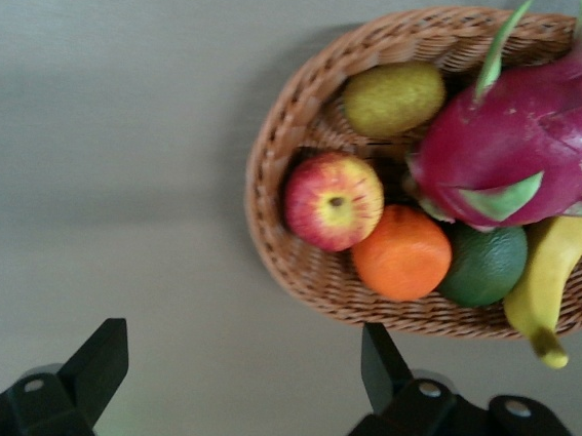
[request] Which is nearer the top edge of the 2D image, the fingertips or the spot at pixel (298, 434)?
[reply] the fingertips
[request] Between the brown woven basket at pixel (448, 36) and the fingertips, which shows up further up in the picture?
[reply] the brown woven basket at pixel (448, 36)
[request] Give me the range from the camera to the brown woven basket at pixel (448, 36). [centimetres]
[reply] 24.6 cm
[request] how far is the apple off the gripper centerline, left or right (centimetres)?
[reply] 5.3 cm right
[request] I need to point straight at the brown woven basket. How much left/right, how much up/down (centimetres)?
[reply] 12.1 cm right and 15.3 cm up
